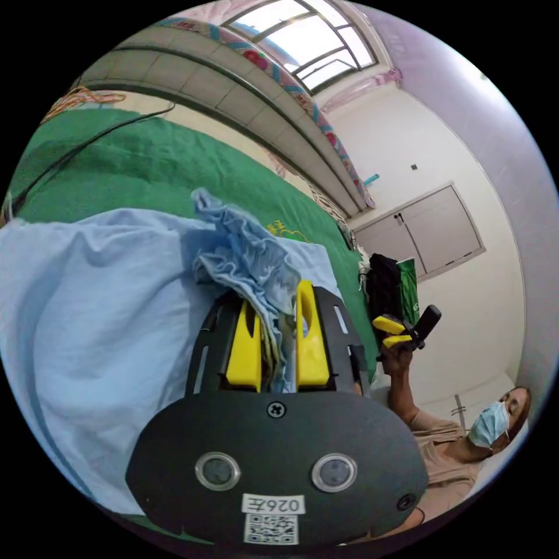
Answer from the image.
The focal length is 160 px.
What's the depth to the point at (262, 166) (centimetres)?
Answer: 42.5
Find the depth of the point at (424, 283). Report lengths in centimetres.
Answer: 204.3
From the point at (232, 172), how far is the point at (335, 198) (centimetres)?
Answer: 200.2
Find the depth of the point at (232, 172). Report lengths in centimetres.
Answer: 30.4
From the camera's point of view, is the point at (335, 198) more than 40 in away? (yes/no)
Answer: Yes
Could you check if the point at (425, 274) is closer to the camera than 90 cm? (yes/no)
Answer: No
